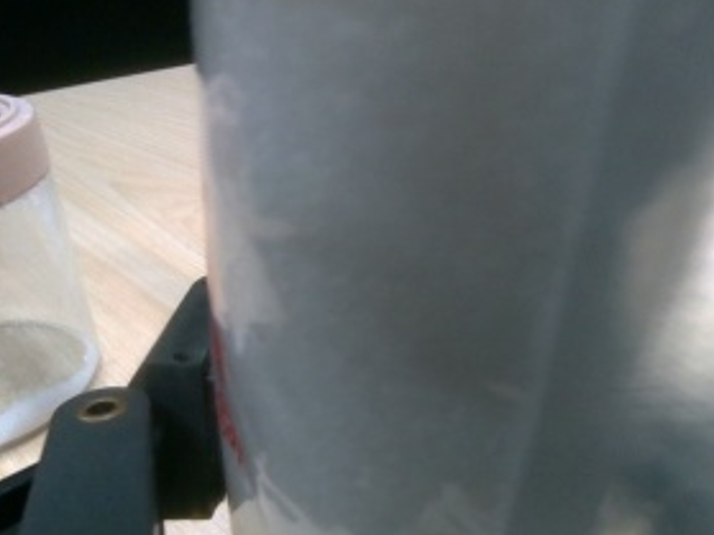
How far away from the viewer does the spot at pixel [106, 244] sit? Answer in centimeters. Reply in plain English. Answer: It's 27.8cm away.
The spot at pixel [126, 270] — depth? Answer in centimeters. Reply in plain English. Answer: 25.6cm or so.
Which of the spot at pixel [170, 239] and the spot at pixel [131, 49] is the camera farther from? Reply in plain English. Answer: The more distant is the spot at pixel [131, 49].
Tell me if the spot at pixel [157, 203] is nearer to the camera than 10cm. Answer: No.
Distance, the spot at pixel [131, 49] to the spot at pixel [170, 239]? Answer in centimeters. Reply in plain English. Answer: Roughly 64.6cm in a straight line.
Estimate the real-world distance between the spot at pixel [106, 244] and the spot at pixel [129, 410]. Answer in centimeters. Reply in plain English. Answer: That's roughly 23.4cm.
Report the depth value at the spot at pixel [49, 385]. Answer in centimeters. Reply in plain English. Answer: Estimated at 16.6cm.
